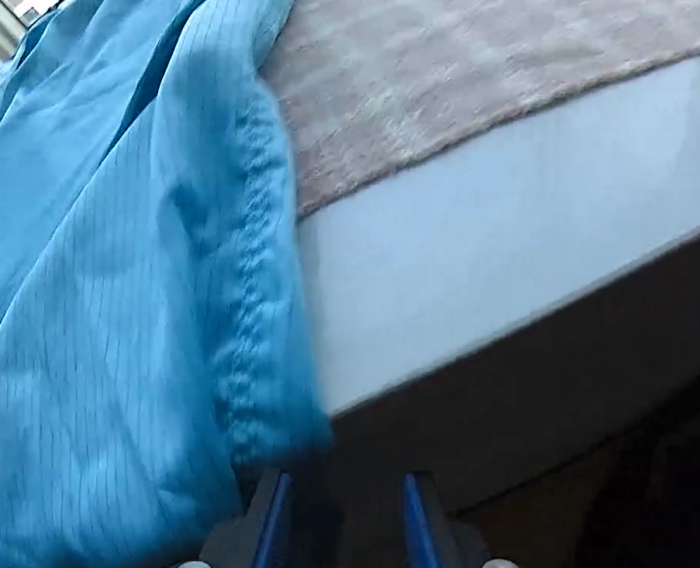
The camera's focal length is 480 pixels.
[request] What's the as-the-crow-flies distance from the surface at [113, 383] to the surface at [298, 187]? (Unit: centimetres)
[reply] 9.2cm.
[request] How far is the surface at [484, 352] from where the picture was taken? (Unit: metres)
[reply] 0.121m.
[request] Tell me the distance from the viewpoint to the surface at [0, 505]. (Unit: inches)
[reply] 4.9in.
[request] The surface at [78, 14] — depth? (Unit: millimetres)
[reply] 357mm.
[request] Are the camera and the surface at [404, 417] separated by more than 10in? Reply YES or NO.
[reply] NO.
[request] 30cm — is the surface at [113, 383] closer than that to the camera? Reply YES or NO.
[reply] YES.
